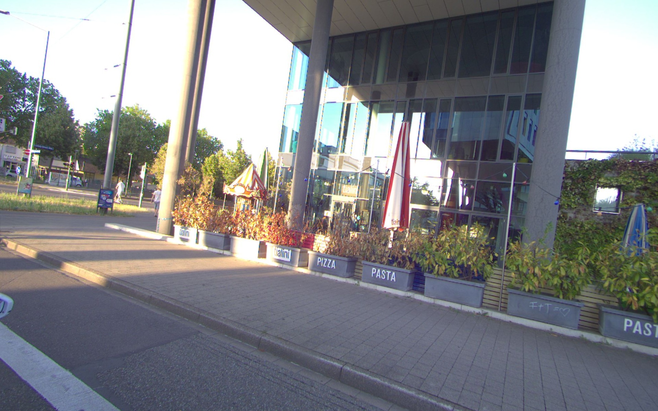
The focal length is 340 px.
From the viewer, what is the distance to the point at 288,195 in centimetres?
1308

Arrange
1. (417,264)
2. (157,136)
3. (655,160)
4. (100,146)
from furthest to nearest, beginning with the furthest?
(157,136) > (100,146) > (655,160) > (417,264)

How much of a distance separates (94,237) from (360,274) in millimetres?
7350

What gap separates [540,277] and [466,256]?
114 centimetres

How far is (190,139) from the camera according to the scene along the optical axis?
44.5 feet

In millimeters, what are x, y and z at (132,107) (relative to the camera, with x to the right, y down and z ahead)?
(-39389, -20514, 67424)

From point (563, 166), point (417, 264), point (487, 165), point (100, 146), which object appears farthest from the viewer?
point (100, 146)

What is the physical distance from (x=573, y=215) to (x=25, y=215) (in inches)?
934

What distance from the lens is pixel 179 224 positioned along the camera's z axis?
1012 cm

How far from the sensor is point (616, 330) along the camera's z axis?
492cm

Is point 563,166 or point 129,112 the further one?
point 129,112

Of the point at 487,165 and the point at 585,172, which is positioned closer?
the point at 487,165

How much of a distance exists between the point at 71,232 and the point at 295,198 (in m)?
6.60

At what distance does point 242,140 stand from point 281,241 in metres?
25.5

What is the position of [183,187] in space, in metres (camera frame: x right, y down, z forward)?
(-5.24, -0.95, 12.09)

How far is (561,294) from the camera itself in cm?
537

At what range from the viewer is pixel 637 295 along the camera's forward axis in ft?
16.6

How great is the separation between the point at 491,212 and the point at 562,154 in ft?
22.1

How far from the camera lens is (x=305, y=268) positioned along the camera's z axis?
7.86m

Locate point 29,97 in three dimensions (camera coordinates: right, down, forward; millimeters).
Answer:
(-46807, -17511, 52530)

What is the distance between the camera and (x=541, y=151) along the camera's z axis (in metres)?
7.44

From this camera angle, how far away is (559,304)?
526cm

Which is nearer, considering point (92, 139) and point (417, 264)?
point (417, 264)
